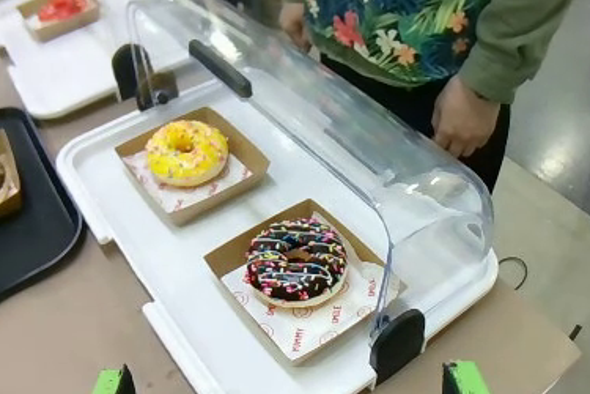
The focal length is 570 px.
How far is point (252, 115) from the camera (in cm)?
71.5
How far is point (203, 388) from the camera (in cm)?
43.5
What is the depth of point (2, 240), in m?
0.576
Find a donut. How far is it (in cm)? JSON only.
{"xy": [298, 263], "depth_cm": 50.8}
